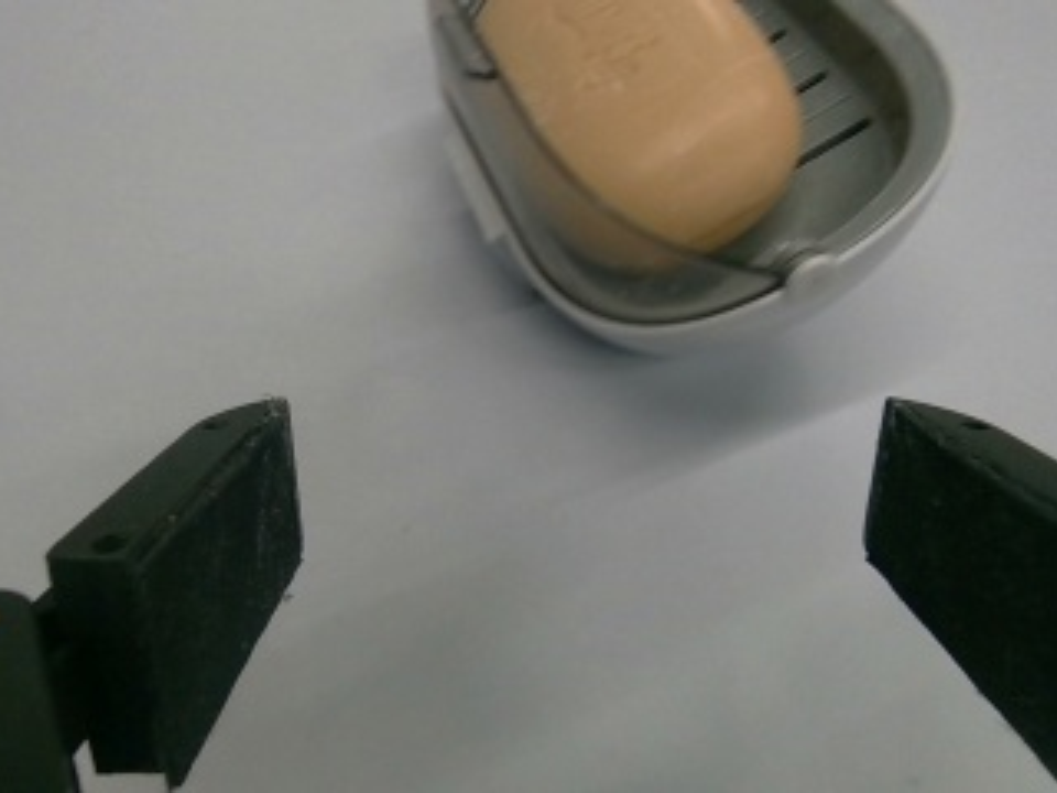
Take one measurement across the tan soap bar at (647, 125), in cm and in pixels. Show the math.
Physical size ≈ 5.4 cm
Edge pixels: (536, 125), (801, 125)
Size in pixels = 801 - 536 = 265 px
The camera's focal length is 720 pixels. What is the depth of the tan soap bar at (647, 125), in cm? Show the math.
Distance from the camera = focal length × physical size / size in pixels = 720 × 5.4 / 265 = 14.7 cm
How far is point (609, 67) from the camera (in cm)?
15.0
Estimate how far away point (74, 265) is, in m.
0.18
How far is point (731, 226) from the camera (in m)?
0.15
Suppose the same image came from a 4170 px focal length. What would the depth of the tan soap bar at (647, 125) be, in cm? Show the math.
Distance from the camera = focal length × physical size / size in pixels = 4170 × 5.4 / 265 = 85.0 cm
